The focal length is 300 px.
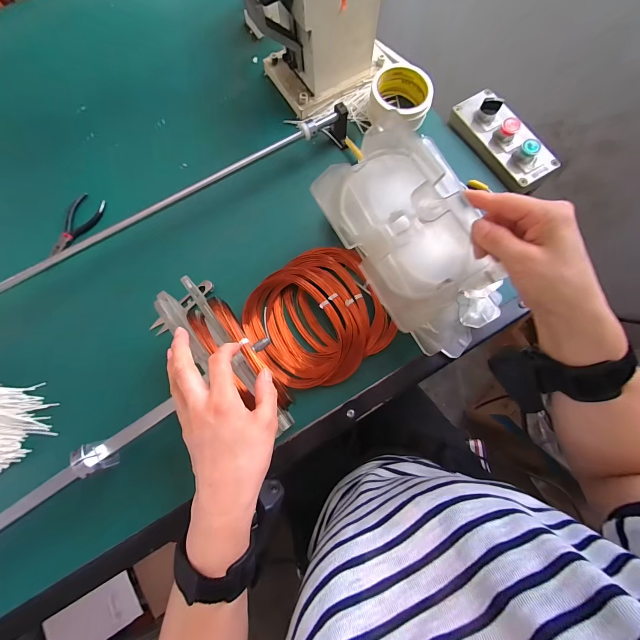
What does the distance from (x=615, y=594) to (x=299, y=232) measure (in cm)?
47.4

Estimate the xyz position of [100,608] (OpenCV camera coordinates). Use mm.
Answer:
(-632, 833, 856)

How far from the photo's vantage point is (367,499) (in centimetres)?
31.4

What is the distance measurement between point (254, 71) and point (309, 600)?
29.01 inches

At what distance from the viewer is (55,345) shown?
40.6 cm

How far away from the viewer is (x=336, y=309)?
38.6cm

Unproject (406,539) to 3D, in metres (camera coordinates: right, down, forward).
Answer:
(0.071, 0.182, 0.246)

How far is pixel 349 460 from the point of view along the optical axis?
622 millimetres

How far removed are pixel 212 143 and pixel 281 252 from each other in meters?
0.240

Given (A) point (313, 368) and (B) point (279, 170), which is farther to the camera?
(B) point (279, 170)

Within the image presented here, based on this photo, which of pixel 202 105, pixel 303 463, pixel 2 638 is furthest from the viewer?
pixel 303 463

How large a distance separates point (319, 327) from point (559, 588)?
0.314 m

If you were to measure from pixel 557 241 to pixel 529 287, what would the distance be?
37 mm

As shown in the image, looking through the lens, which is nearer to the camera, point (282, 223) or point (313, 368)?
point (313, 368)

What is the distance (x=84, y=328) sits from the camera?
416 millimetres

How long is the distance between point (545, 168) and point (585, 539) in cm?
47.6

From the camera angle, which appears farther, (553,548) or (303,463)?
(303,463)

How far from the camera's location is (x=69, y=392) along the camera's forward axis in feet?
1.340

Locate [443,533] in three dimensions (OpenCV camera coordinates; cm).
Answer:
(9.9, 17.0, 23.7)

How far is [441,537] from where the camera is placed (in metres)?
0.236

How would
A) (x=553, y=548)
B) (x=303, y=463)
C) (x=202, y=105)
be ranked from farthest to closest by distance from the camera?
(x=303, y=463) → (x=202, y=105) → (x=553, y=548)

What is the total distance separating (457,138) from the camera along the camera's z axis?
50.5cm

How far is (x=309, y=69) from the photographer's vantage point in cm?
46.3
